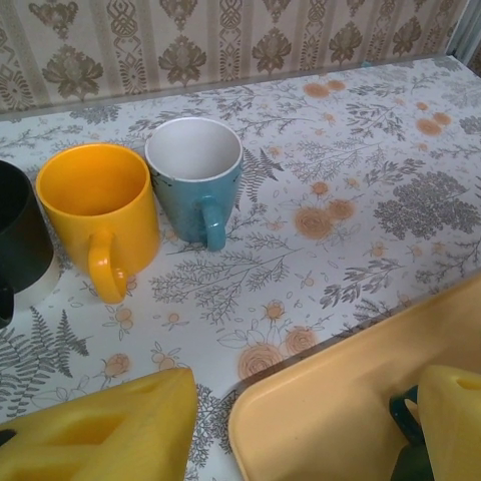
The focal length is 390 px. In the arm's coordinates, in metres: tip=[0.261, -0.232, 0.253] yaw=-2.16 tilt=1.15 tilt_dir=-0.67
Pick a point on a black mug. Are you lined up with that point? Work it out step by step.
Black mug: at (17, 265)
Going straight down, the gripper lands: below the image
Offset right in the image ≈ -0.181 m
Offset up in the image ≈ 0.133 m
Image right, in the arm's axes = (cos(yaw), sin(yaw)) = (cos(-2.16), sin(-2.16)) = (-0.556, -0.831)
Image up, in the arm's axes = (-sin(yaw), cos(yaw)) = (0.831, -0.556)
Move = offset right * image right + offset up * image up = -0.181 * (-0.556, -0.831) + 0.133 * (0.831, -0.556) = (0.211, 0.076) m
New position = tip + move = (0.261, -0.232) + (0.211, 0.076) = (0.472, -0.156) m
Length of the move = sqrt(0.211^2 + 0.076^2) = 0.224 m
Lined up (within 0.02 m)? 0.224 >= 0.02, so no
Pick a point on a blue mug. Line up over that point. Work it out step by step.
Blue mug: at (192, 154)
Going straight down, the gripper lands: below the image
Offset right in the image ≈ -0.077 m
Offset up in the image ≈ 0.263 m
Image right, in the arm's axes = (cos(yaw), sin(yaw)) = (cos(-2.16), sin(-2.16)) = (-0.556, -0.831)
Image up, in the arm's axes = (-sin(yaw), cos(yaw)) = (0.831, -0.556)
Move = offset right * image right + offset up * image up = -0.077 * (-0.556, -0.831) + 0.263 * (0.831, -0.556) = (0.261, -0.082) m
New position = tip + move = (0.261, -0.232) + (0.261, -0.082) = (0.522, -0.314) m
Length of the move = sqrt(0.261^2 + (-0.082)^2) = 0.274 m
Lined up to begin with (within 0.02 m)? 0.274 >= 0.02, so no
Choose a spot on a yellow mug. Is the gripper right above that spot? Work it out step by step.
Yellow mug: at (92, 187)
Going straight down, the gripper lands: below the image
Offset right in the image ≈ -0.155 m
Offset up in the image ≈ 0.216 m
Image right, in the arm's axes = (cos(yaw), sin(yaw)) = (cos(-2.16), sin(-2.16)) = (-0.556, -0.831)
Image up, in the arm's axes = (-sin(yaw), cos(yaw)) = (0.831, -0.556)
Move = offset right * image right + offset up * image up = -0.155 * (-0.556, -0.831) + 0.216 * (0.831, -0.556) = (0.266, 0.009) m
New position = tip + move = (0.261, -0.232) + (0.266, 0.009) = (0.527, -0.223) m
Length of the move = sqrt(0.266^2 + 0.009^2) = 0.266 m
Lined up (within 0.02 m)? 0.266 >= 0.02, so no
